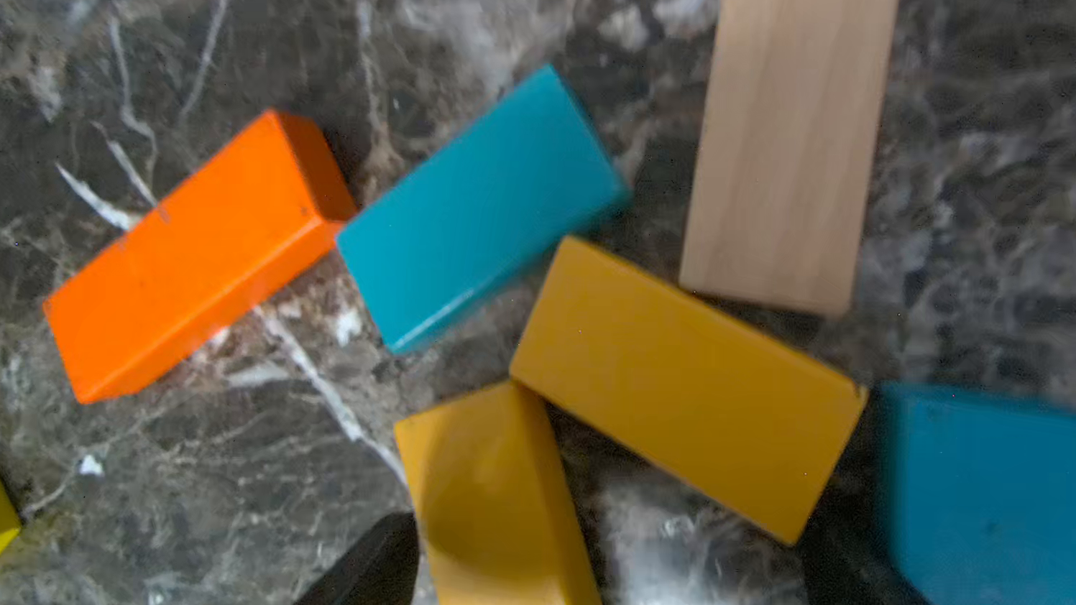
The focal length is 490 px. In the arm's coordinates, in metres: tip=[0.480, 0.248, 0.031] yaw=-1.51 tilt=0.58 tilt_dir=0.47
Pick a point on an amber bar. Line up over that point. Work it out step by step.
Amber bar: at (505, 525)
Going straight down, the gripper lands at: (620, 511)
Offset right in the picture ≈ -0.020 m
Offset up in the picture ≈ 0.001 m
Picture right, in the arm's axes = (cos(yaw), sin(yaw)) = (cos(-1.51), sin(-1.51)) = (0.061, -0.998)
Picture up, in the arm's axes = (-sin(yaw), cos(yaw)) = (0.998, 0.061)
Move = offset right × picture right + offset up × picture up = -0.020 × (0.061, -0.998) + 0.001 × (0.998, 0.061) = (0.000, 0.020) m
Target = tip + move = (0.480, 0.248) + (0.000, 0.020) = (0.480, 0.268) m
Length of the move = √(0.000² + 0.020²) = 0.02000 m
Lined up before moving (within 0.02 m)? 0.02000 ≥ 0.02, so no
